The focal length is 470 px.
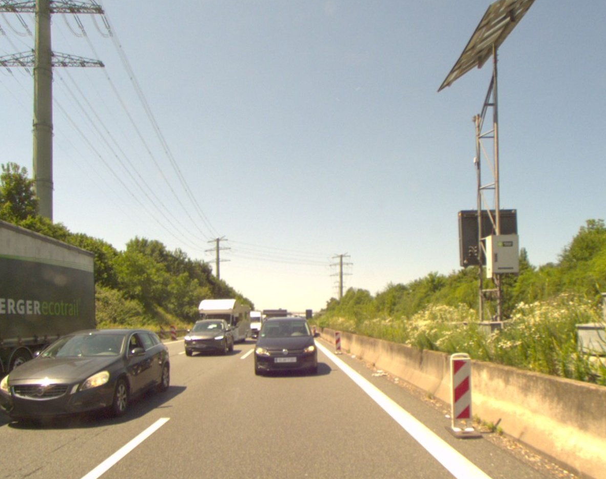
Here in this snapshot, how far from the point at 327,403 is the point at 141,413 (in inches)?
138

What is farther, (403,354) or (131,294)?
(131,294)

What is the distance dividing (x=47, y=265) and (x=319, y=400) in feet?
26.7

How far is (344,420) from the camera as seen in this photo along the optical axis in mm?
7153

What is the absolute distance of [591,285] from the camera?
40.1m

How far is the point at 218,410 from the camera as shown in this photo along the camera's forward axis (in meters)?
8.20

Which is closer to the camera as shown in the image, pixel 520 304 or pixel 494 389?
pixel 494 389

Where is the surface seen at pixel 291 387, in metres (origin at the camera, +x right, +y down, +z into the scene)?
(-0.28, 3.55, 10.77)

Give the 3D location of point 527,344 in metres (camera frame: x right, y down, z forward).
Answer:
(2.94, 1.39, 6.05)

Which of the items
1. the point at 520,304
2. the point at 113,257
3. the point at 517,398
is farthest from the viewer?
the point at 113,257

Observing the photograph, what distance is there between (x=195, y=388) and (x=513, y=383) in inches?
308

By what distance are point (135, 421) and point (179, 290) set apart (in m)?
71.0

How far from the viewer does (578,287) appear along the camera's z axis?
4271 cm

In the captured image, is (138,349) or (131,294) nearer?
(138,349)

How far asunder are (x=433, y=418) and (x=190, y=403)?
476 centimetres

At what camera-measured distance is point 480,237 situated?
928 cm

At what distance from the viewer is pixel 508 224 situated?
9.49 meters

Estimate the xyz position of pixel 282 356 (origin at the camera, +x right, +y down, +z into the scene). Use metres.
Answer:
(-0.55, 3.15, 12.25)

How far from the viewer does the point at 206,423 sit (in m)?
7.18

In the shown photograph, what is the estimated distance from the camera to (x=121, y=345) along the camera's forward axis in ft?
28.8

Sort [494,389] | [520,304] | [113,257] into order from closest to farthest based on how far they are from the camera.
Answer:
[494,389] → [520,304] → [113,257]

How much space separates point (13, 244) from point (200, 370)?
22.9 ft

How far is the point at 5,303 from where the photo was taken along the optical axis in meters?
10.1
